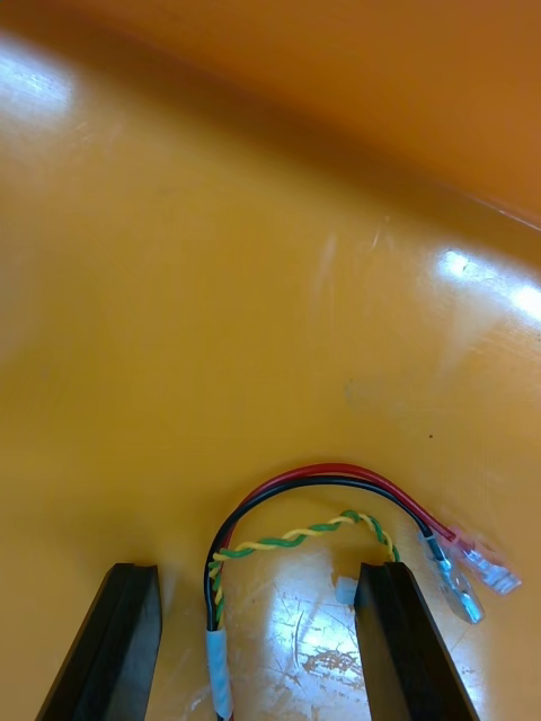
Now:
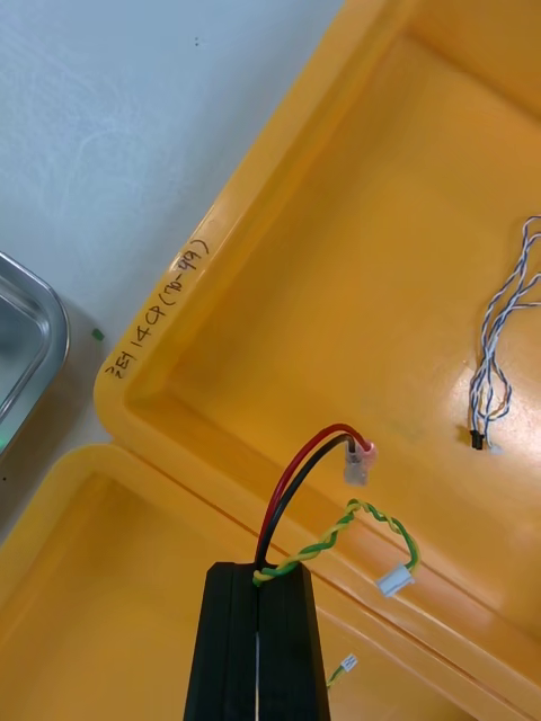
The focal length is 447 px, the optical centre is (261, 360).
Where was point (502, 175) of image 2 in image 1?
out of view
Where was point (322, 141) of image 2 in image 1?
out of view
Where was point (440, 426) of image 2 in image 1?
out of view
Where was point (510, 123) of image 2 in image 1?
out of view
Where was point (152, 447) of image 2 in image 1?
out of view
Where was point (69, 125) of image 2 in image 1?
out of view
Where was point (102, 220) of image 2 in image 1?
out of view
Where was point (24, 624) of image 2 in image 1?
out of view
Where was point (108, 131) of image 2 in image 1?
out of view
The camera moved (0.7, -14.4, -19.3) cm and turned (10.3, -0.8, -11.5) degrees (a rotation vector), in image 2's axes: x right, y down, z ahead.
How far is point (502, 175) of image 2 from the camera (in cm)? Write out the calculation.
Same point in image 1: out of view, so can't triangulate
Depth by eye ≈ 27.0 cm
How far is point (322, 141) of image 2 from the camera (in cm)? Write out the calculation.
Same point in image 1: out of view, so can't triangulate
Depth by eye ≈ 26.8 cm
